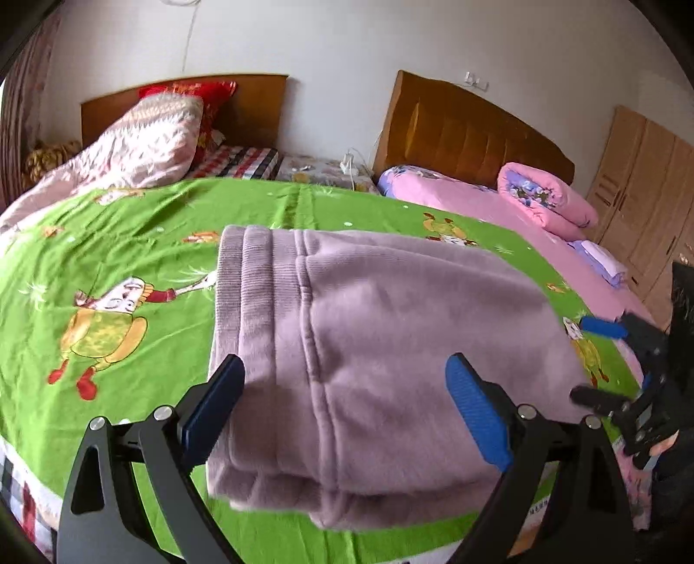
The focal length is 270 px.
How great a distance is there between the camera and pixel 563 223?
122.5cm

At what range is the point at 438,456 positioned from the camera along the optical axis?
0.350ft

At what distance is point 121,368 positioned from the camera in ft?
0.49

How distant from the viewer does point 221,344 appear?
0.442ft

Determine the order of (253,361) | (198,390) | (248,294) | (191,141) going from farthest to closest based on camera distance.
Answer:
(191,141) > (248,294) > (253,361) > (198,390)

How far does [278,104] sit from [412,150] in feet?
2.79

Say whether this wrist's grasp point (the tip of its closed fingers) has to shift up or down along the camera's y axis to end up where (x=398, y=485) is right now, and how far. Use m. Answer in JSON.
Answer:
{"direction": "down", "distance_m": 0.054}

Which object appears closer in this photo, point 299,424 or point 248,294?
point 299,424

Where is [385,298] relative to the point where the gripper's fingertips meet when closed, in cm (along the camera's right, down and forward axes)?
(2.5, -2.8, 3.6)

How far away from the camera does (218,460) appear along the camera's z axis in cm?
9.0

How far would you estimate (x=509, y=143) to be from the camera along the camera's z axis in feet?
4.89

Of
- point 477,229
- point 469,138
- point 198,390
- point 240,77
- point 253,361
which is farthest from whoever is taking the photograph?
point 469,138

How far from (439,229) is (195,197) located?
45.3 centimetres

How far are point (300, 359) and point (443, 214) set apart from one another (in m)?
0.54

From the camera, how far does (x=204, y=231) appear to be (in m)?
0.32

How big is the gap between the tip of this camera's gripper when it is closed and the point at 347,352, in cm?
1.3

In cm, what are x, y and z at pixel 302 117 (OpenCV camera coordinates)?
(-26.2, -103.1, 137.8)

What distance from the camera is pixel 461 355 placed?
104mm

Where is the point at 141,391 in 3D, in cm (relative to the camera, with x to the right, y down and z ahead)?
(-15.0, 7.5, 14.5)

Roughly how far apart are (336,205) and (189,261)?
0.936ft

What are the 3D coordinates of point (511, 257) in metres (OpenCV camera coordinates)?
(0.351, -0.064, 0.490)

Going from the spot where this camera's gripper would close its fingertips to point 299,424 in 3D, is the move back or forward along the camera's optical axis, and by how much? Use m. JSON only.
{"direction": "back", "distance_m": 0.023}

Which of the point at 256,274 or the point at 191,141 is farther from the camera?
the point at 191,141

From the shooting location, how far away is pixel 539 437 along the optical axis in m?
0.05

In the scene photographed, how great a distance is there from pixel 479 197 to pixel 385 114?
0.78m

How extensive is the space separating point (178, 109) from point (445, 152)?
1.53 m

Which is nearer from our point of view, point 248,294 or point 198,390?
point 198,390
